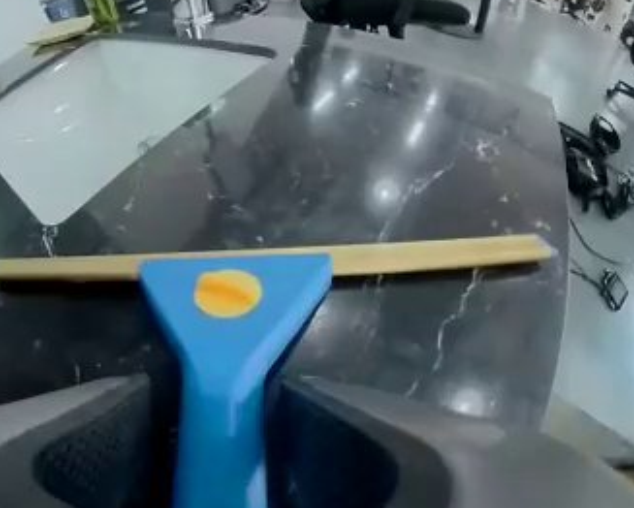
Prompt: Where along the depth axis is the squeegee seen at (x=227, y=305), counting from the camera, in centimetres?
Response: 10.6

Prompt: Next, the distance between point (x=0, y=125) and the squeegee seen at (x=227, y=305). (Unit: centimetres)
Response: 42.0

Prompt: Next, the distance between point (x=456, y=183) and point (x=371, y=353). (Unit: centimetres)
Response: 13.1

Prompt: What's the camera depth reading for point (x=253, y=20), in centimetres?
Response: 36.3

